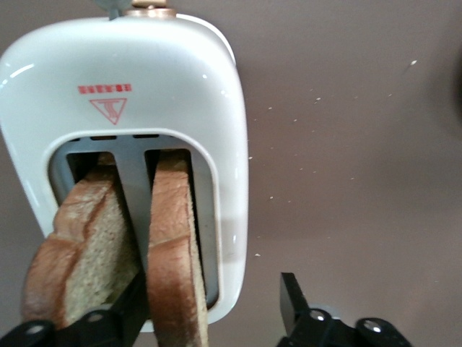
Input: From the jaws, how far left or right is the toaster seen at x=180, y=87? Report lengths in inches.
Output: 0.6 inches left
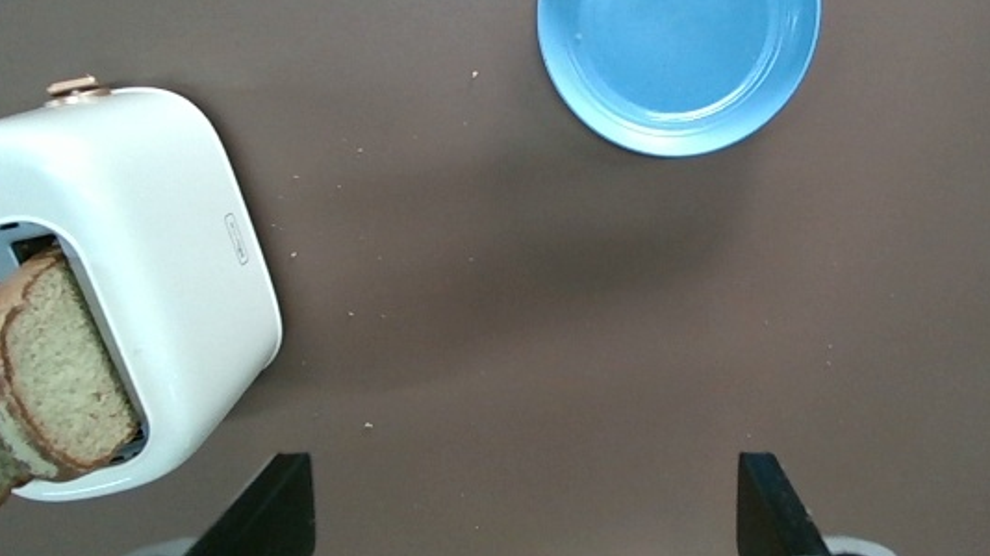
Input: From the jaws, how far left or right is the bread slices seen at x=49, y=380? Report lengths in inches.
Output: 9.9 inches left
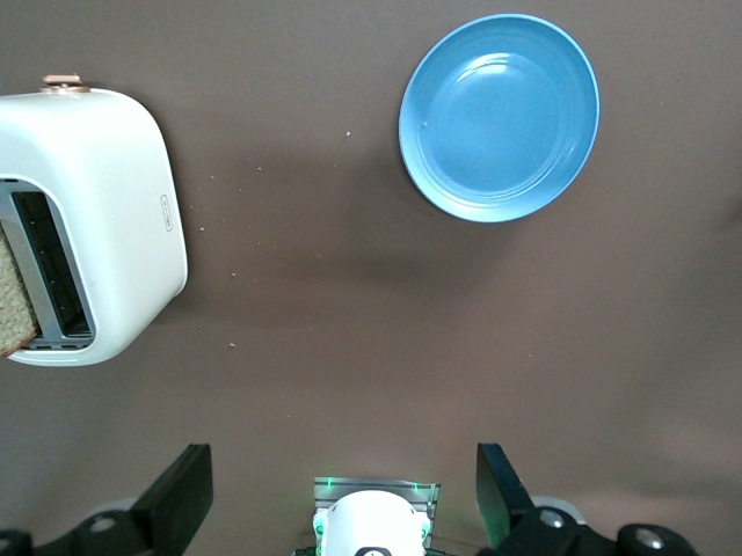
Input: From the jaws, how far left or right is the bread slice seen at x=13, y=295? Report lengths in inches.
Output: 11.3 inches left
